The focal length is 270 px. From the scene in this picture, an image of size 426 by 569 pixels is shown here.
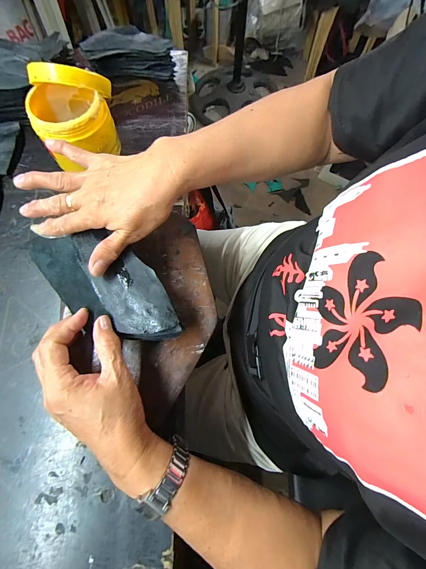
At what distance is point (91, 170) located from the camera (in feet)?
0.896

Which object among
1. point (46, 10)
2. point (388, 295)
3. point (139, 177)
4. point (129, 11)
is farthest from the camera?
point (129, 11)

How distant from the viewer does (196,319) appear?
1.003 ft

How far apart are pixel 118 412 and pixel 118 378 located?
2.7 centimetres

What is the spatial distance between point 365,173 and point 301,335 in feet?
0.452

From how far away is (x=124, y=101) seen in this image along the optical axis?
449mm

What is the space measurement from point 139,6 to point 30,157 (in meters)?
1.767

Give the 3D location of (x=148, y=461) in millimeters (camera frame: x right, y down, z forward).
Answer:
(-52, 144, 220)

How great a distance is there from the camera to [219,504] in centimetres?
22.8

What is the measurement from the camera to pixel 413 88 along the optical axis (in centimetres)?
19.7

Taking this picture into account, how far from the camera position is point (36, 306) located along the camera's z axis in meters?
0.327

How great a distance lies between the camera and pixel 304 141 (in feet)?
0.921

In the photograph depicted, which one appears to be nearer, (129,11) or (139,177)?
(139,177)

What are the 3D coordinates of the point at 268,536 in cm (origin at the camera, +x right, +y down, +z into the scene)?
(4.5, 20.8, 22.2)

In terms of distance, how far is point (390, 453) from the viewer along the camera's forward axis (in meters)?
0.158

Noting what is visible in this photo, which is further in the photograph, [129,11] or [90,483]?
[129,11]

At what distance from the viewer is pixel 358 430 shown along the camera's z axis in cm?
17.6

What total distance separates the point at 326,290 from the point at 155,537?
275 millimetres

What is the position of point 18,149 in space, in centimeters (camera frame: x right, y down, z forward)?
(-29.4, -20.4, 40.7)

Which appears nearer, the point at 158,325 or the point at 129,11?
the point at 158,325

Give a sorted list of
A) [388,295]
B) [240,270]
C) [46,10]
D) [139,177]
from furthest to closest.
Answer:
1. [46,10]
2. [240,270]
3. [139,177]
4. [388,295]

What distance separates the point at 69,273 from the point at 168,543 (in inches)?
10.76

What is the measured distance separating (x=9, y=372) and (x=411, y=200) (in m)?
0.403
